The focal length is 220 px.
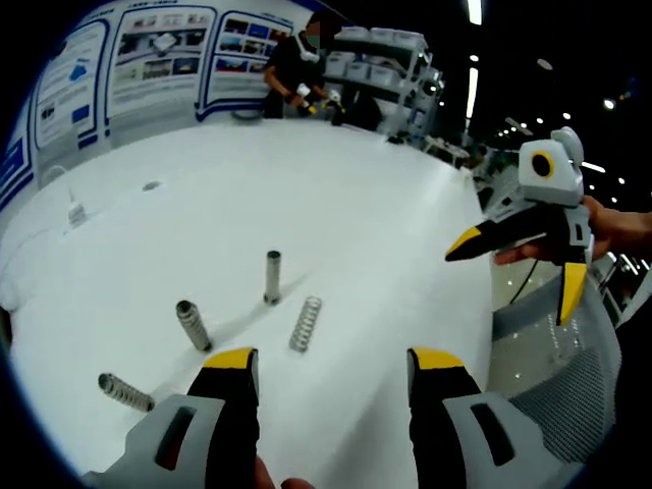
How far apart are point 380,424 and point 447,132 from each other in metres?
6.400

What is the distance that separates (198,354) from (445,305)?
0.907 feet

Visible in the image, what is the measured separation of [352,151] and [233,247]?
25.87 inches

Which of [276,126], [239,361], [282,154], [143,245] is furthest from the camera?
[276,126]

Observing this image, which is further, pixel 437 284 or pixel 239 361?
pixel 437 284

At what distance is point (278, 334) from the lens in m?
0.172

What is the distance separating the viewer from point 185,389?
110 millimetres

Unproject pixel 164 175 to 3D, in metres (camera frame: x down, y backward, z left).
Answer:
(-0.156, -0.339, 0.348)

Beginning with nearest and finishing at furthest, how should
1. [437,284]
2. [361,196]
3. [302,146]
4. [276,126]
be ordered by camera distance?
[437,284] → [361,196] → [302,146] → [276,126]

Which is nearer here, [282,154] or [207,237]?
[207,237]

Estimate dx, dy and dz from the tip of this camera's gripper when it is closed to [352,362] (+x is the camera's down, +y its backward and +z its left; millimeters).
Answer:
(38, -51, -17)

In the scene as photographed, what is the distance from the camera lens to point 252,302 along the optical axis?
0.625 ft

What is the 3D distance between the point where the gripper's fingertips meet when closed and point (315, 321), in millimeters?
73

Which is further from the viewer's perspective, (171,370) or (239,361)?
(171,370)

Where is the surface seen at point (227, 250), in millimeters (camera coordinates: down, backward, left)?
(1, -233, 119)

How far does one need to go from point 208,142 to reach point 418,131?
349.0 centimetres

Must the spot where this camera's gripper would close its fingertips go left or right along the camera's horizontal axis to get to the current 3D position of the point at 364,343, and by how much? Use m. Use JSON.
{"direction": "right", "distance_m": 0.028}

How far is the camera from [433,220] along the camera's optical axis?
1.413 feet

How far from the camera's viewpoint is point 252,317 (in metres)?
0.178

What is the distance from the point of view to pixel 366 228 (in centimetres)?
33.6

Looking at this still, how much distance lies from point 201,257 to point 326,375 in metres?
0.180

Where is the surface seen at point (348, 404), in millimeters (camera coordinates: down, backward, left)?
(120, -136, -15)

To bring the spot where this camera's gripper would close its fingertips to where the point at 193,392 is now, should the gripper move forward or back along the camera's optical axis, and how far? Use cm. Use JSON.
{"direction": "back", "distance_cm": 6.2}

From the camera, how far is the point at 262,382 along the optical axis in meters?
0.136

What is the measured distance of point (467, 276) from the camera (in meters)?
0.301

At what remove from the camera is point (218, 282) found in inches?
7.72

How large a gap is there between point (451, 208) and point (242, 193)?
53.6 cm
